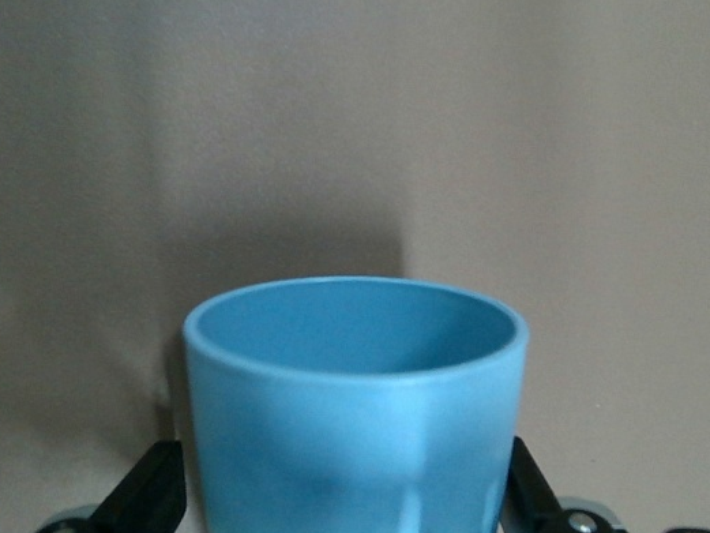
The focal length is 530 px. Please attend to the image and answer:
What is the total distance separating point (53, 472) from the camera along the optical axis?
0.484ft

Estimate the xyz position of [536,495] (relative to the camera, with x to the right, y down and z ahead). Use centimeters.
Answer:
(4.1, 5.2, 11.8)

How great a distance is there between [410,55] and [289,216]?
0.070m

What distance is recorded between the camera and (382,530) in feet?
0.367

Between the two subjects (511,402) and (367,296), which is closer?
(511,402)

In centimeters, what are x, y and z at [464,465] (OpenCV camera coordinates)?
(2.5, 4.5, 11.8)

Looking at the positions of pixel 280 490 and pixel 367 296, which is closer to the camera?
pixel 280 490

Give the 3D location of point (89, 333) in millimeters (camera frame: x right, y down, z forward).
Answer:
(-74, 19, 150)

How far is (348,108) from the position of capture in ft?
0.566

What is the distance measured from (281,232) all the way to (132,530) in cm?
8.8

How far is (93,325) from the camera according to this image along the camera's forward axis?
0.150m

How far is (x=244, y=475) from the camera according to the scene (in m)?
0.116

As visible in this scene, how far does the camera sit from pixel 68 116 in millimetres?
147

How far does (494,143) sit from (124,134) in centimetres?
12.3

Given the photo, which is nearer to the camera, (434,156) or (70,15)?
(70,15)

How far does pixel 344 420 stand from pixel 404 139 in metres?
0.106

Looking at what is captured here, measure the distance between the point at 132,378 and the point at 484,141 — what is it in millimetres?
139

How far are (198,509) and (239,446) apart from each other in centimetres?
6.5

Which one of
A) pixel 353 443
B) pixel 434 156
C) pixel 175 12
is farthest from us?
pixel 434 156

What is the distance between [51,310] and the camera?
14.7 cm

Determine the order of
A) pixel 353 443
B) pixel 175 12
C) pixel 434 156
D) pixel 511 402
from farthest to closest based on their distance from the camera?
pixel 434 156, pixel 175 12, pixel 511 402, pixel 353 443

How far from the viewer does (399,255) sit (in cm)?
17.9

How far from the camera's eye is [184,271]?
0.158m
